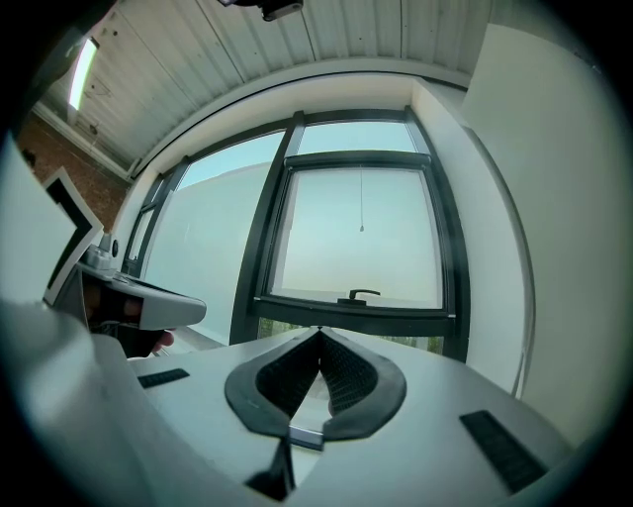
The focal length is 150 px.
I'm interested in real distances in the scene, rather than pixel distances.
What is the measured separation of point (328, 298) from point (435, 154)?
965mm

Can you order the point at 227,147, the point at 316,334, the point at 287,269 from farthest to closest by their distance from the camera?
the point at 227,147 → the point at 287,269 → the point at 316,334

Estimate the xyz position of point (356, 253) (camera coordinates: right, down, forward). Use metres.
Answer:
(0.172, 0.000, 0.673)

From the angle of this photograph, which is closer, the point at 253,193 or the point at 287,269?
the point at 287,269

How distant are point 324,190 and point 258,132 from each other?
43.04 inches

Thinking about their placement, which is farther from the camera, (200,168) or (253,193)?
(200,168)

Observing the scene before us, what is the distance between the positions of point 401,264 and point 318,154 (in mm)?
741

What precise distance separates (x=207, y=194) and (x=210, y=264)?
684 mm

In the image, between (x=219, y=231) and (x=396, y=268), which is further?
(x=219, y=231)

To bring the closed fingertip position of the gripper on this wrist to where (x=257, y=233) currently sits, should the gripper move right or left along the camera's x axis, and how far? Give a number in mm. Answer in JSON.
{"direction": "left", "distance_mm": 286}

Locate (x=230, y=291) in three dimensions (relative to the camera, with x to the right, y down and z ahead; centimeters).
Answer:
(-48.3, 20.6, 73.7)

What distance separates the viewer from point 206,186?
1.112m

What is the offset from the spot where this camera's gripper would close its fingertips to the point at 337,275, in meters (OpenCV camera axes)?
(0.090, 0.044, 0.553)

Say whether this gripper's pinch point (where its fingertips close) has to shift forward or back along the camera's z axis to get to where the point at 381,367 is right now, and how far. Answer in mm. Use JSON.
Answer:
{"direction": "back", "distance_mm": 50}

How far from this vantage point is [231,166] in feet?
3.679

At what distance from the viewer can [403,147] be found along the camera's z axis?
816 millimetres

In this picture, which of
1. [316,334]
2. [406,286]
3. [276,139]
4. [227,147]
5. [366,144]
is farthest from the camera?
[227,147]

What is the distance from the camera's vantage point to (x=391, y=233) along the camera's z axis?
0.667 m

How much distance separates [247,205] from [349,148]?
0.786 meters

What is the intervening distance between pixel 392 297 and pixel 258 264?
23.83 inches

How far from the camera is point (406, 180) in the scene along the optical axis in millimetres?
734

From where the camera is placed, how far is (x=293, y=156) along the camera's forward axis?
811mm

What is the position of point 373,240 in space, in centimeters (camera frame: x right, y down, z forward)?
(25.4, -6.5, 67.5)

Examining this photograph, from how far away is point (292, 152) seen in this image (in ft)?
2.919

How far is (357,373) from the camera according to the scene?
2.65 inches

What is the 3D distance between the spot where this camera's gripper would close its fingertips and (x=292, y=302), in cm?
51.7

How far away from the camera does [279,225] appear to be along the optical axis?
747mm
